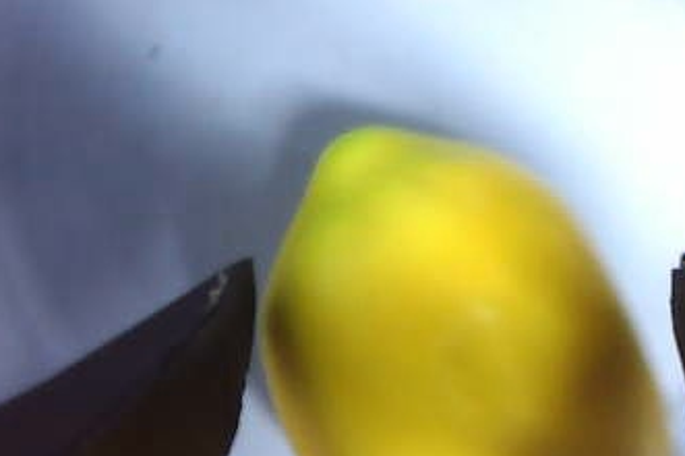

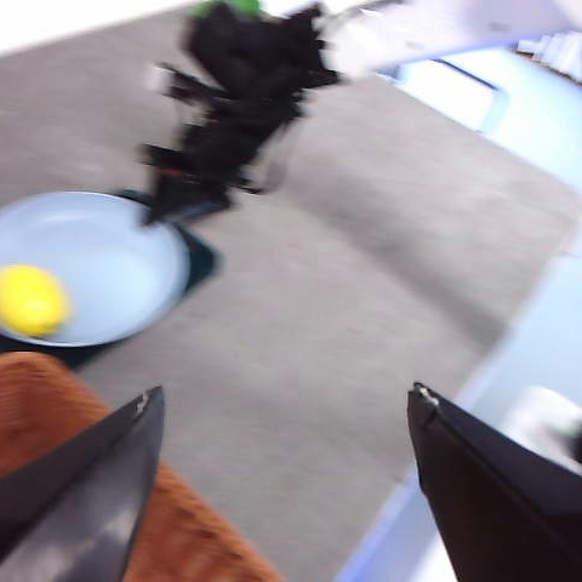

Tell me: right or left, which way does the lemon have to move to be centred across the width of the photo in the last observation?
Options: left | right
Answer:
right
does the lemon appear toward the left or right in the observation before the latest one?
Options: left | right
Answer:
right
